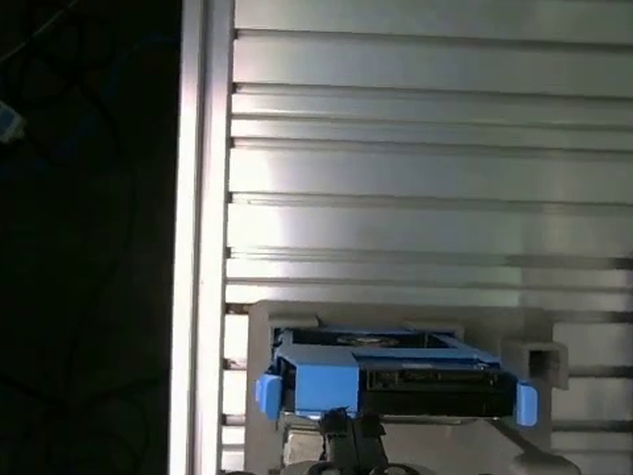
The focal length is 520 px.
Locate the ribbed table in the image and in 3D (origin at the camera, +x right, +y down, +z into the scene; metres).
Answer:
[416, 124], at (0.072, -0.082, 0.383)

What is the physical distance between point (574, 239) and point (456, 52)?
0.16 metres

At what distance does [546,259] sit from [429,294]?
91mm

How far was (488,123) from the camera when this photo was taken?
15.16 inches

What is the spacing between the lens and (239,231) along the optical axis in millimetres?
374

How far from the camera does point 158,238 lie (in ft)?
3.89

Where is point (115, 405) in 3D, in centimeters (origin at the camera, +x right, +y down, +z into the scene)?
(-45.6, 38.1, 116.3)

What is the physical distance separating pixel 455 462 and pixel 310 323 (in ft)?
0.45

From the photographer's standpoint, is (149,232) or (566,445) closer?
(566,445)

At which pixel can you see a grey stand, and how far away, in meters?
(285,323), 0.344 meters

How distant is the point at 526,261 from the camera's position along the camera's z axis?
0.38 metres

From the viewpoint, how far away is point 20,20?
46.91 inches

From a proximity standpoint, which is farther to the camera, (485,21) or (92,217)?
(92,217)

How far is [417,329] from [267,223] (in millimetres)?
128

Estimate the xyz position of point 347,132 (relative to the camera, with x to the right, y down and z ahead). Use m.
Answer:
(0.022, -0.076, 0.381)

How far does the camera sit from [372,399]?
218 millimetres

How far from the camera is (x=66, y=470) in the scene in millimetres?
1154

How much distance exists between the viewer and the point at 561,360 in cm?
33.4

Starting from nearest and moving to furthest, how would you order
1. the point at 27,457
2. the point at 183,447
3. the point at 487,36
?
the point at 183,447 < the point at 487,36 < the point at 27,457
